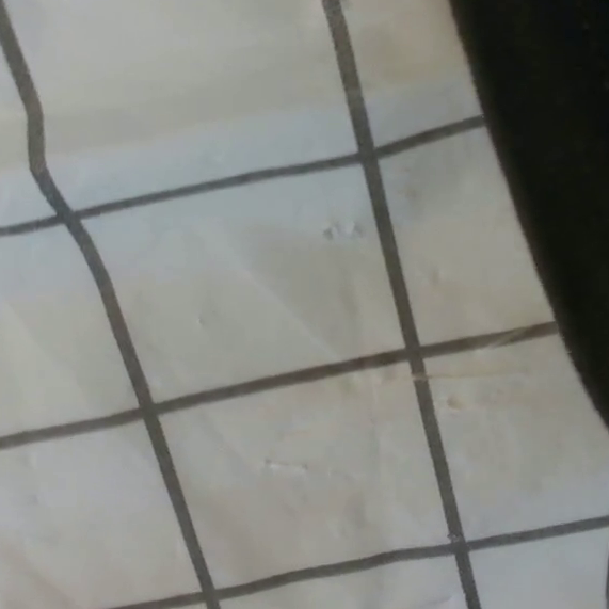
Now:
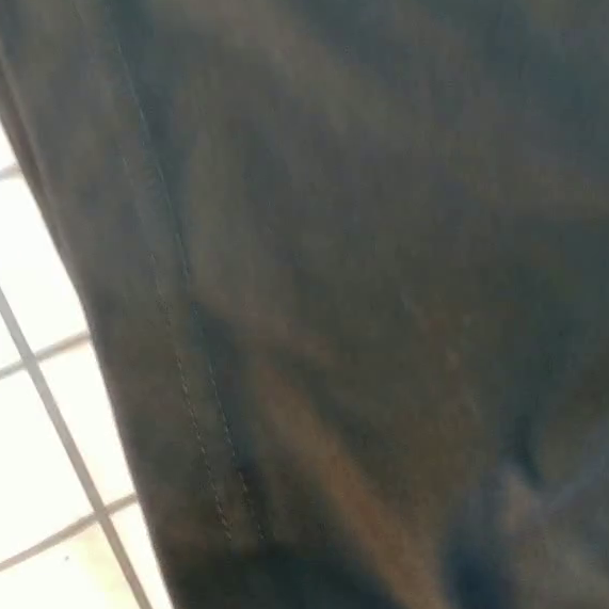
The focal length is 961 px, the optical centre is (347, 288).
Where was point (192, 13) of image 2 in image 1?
out of view
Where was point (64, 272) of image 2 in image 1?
out of view
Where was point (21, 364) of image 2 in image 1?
out of view
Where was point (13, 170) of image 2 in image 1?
out of view
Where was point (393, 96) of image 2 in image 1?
out of view
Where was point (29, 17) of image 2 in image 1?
out of view
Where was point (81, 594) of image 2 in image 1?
out of view
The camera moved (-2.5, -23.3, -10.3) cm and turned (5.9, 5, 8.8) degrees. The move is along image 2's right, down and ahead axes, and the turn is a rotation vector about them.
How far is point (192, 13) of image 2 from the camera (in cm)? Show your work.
In image 1: out of view, so can't triangulate
Depth by eye ≈ 19.0 cm
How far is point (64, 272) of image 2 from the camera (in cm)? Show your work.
In image 1: out of view, so can't triangulate
Depth by eye ≈ 19.9 cm
